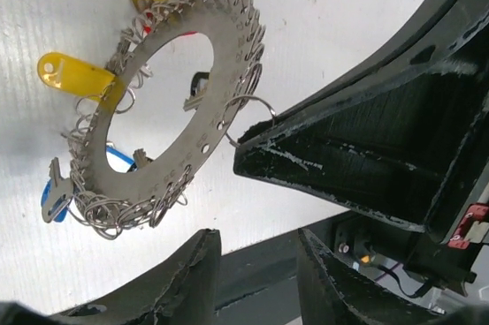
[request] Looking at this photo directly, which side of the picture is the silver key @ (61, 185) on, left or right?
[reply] left
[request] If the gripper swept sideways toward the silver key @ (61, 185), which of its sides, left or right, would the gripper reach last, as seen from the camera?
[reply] left
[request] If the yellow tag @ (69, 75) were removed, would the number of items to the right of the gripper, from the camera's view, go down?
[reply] no
